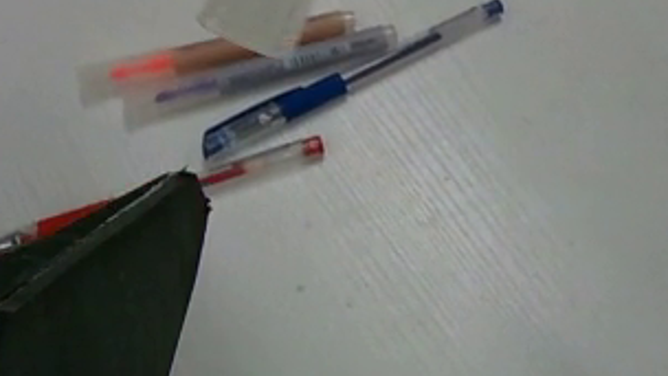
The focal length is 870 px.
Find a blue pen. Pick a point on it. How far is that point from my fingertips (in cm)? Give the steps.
Where the fingertips would meet: pixel (451, 195), depth ~ 14.9 cm
Blue pen: pixel (271, 115), depth ~ 35.9 cm
Forward = object depth - fingertip depth = 35.9 - 14.9 = 21.0 cm
Right of the fingertips ~ -7.5 cm
Down from the fingertips ~ -0.3 cm
Total distance = sqrt(forward**2 + right**2 + down**2) = sqrt(21.0**2 + (-7.5)**2 + (-0.3)**2) = 22.3 cm
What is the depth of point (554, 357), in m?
0.33
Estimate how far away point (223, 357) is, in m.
0.32
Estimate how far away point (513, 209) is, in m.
0.36
